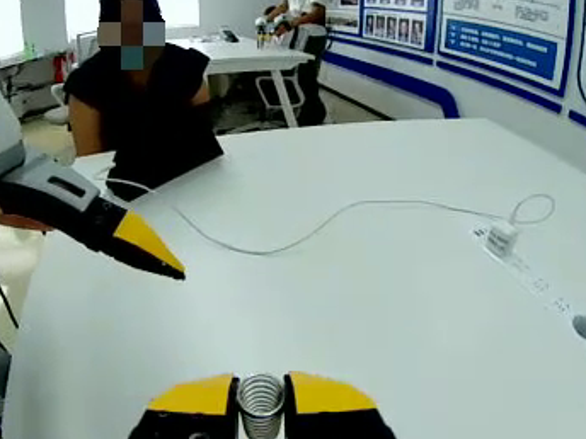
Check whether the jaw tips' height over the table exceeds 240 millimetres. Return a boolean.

false

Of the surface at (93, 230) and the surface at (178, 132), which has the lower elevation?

the surface at (178, 132)

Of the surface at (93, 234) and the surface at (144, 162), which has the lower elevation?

the surface at (144, 162)

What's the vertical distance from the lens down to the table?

about 265 millimetres

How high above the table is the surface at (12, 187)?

about 183 millimetres

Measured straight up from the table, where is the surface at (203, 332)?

about 0 millimetres

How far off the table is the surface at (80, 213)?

about 164 millimetres

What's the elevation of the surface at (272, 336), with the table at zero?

about 0 millimetres

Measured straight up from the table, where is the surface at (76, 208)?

about 167 millimetres

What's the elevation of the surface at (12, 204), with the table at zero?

about 170 millimetres

